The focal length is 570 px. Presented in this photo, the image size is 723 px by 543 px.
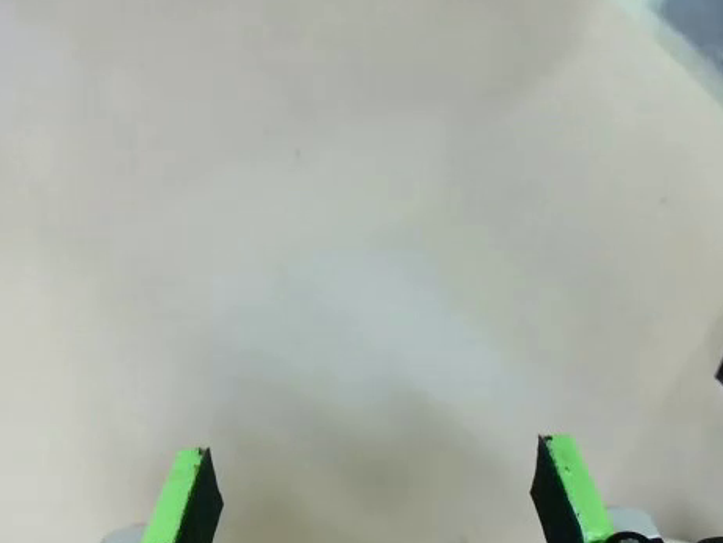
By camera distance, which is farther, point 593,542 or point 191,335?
point 191,335

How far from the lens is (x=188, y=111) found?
0.843ft

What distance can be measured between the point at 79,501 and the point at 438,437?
0.552 feet

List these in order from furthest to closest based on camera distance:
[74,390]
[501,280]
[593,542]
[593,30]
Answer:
[593,30] > [501,280] > [74,390] > [593,542]

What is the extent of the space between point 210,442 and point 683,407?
0.804 feet

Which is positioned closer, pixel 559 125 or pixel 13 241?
pixel 13 241

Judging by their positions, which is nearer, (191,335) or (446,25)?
(191,335)

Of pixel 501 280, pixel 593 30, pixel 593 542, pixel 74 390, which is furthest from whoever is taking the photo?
pixel 593 30

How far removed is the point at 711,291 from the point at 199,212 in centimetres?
27.9

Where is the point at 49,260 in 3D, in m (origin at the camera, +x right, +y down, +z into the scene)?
(-0.144, -0.007, 0.236)

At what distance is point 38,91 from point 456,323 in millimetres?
238

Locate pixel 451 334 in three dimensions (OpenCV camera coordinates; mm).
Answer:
(41, 28, 258)

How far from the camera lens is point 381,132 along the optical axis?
26.9cm

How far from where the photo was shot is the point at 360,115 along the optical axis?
269 mm

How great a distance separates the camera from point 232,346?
243mm

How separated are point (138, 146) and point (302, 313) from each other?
0.11 meters

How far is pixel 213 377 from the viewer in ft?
0.79

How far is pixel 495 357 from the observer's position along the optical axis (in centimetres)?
26.0

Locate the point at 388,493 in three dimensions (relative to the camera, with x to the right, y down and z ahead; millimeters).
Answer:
(12, 99, 242)

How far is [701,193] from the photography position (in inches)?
11.63

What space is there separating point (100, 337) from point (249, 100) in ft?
0.42

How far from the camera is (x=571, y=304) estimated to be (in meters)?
0.27

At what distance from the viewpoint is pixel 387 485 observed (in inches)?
9.56
